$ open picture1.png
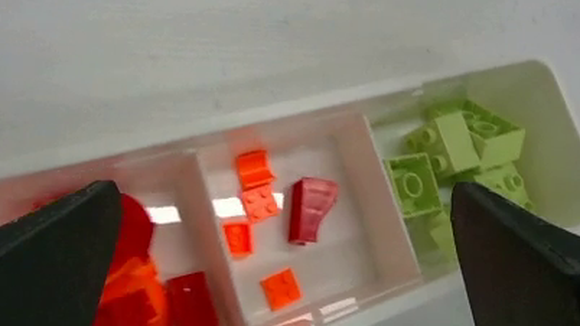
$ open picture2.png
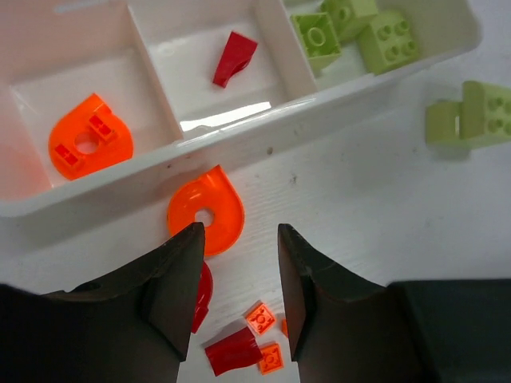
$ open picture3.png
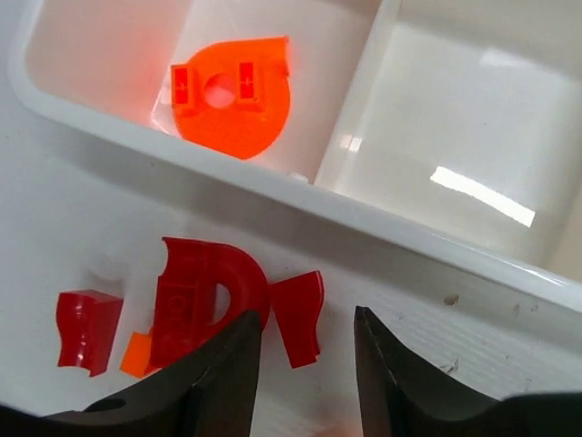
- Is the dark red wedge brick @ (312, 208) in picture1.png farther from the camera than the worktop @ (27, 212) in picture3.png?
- Yes.
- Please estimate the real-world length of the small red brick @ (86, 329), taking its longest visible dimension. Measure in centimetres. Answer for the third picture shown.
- 3.1cm.
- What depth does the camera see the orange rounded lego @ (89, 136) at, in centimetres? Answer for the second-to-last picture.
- 17.9cm.
